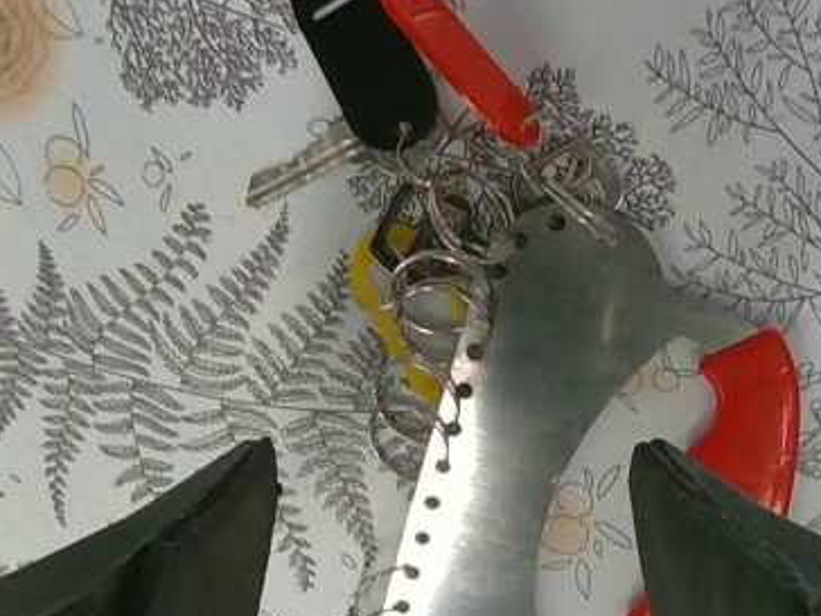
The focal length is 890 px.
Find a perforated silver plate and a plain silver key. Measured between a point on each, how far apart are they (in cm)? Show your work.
Perforated silver plate: pixel (522, 359), depth ~ 21.7 cm
Plain silver key: pixel (305, 168), depth ~ 21.4 cm
Offset in the image plane ~ 7.0 cm
Depth offset = 21.7 - 21.4 = 0.3 cm
Straight-line distance = sqrt(offset in the image plane**2 + depth offset**2) = sqrt(7.0**2 + 0.3**2) = 7.0 cm
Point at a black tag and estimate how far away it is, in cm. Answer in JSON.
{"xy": [362, 48], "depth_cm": 20.4}
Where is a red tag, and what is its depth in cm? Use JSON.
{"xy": [465, 59], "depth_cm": 19.7}
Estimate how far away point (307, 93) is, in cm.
21.2
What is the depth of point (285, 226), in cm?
21.9
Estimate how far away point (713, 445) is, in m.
0.215
